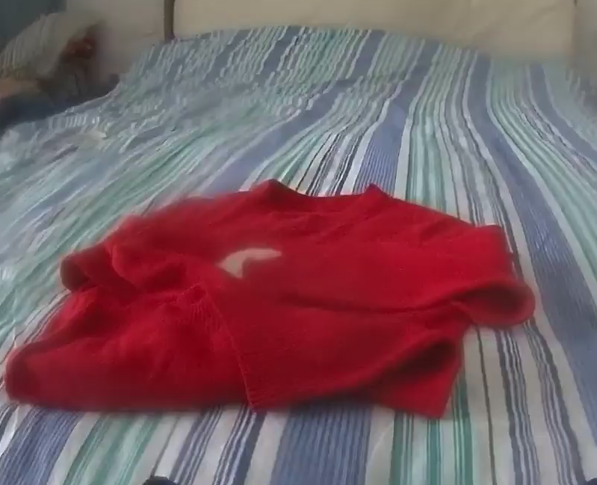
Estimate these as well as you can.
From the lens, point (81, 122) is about 126cm away.
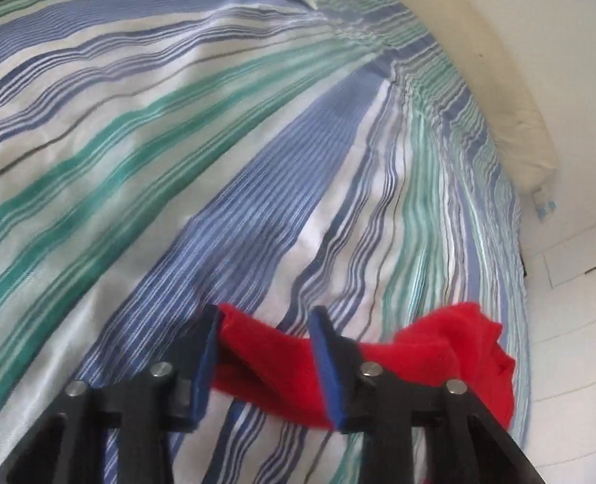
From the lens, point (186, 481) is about 8cm away.
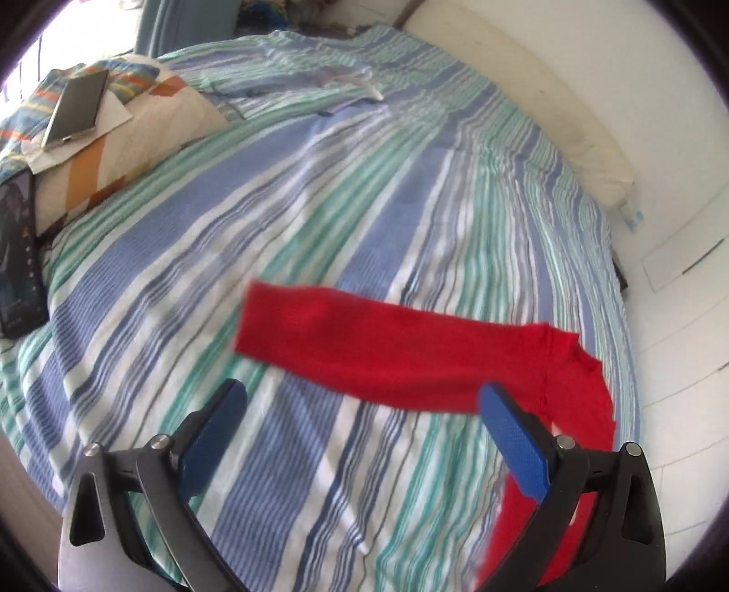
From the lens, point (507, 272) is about 42cm away.
